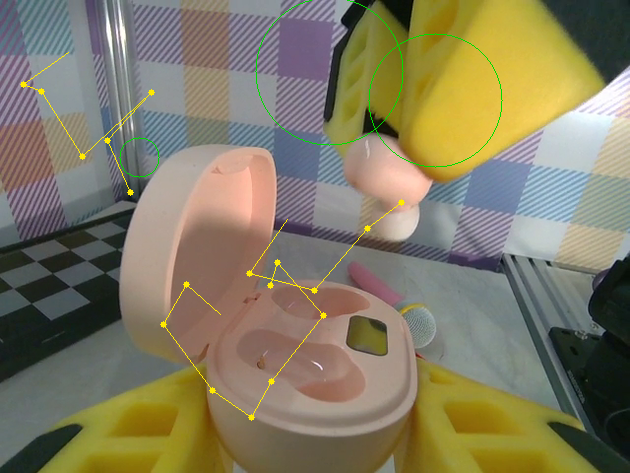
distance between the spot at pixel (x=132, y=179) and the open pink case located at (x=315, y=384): 0.81 m
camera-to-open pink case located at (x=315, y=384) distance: 0.07 m
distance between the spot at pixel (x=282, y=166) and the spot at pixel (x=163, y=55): 0.29 m
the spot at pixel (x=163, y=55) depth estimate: 0.69 m
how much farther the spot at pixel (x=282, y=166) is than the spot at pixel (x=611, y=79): 0.65 m
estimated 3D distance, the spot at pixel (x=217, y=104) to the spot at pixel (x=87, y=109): 0.22 m
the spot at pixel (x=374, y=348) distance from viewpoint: 0.07 m
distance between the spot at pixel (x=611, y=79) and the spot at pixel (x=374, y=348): 0.07 m
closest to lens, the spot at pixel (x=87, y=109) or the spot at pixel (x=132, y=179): The spot at pixel (x=87, y=109)
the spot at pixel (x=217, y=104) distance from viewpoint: 0.71 m
